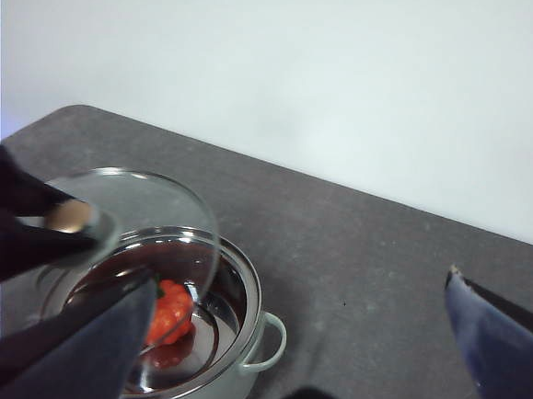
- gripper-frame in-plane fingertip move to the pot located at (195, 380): 4.1 inches to the left, 9.4 inches down
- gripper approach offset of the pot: 8.0 inches
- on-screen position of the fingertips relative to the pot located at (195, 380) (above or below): above
